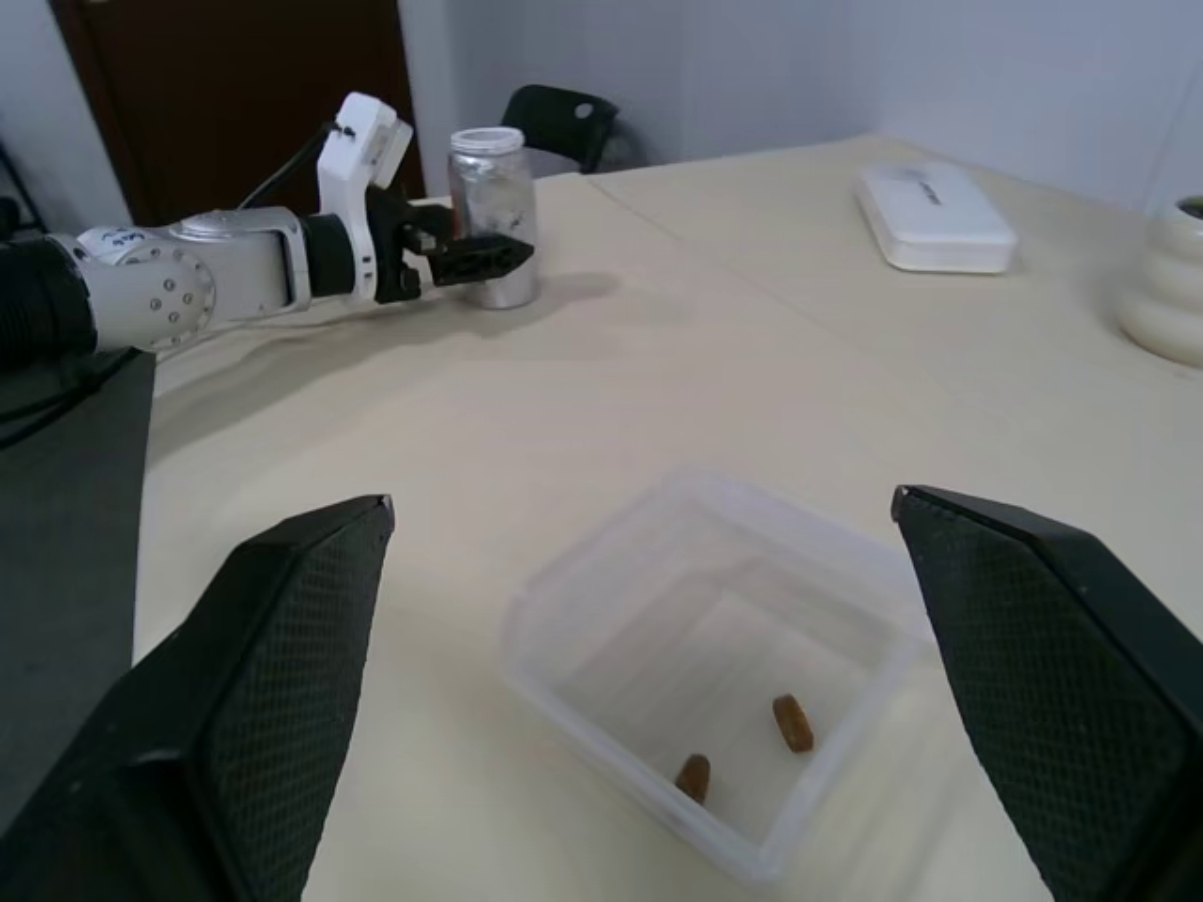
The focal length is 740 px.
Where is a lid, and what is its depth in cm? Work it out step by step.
Pixel: (478, 141)
Endpoints: (452, 140), (523, 140)
Span in the image = 523 − 452 = 71 px
True span ≈ 4.3 cm
Distance = focal length × true span / span in the image = 740 × 4.3 / 71 = 44.8 cm
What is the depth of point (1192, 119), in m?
0.600
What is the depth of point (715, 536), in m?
0.308
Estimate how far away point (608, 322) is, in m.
0.484
